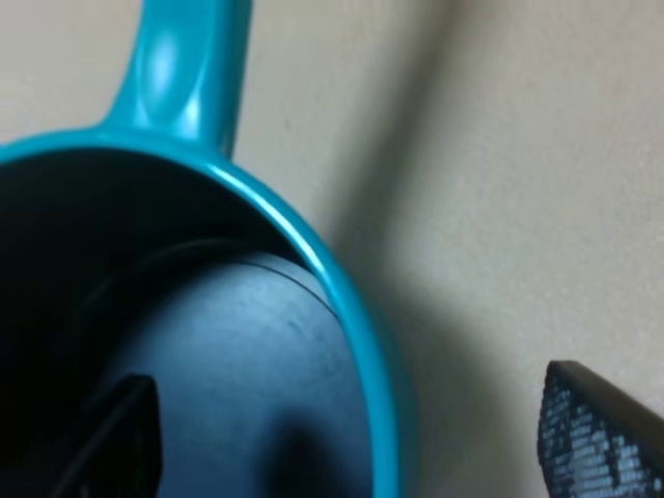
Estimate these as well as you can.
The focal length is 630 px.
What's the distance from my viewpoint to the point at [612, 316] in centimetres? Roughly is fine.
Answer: 14
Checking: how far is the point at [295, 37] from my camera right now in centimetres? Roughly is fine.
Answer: 17
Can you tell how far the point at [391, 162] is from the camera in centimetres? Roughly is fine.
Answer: 16
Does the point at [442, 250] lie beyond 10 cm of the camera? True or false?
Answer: true
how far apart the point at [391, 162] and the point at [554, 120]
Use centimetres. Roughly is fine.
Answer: 4
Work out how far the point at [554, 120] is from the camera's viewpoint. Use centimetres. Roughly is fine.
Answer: 15
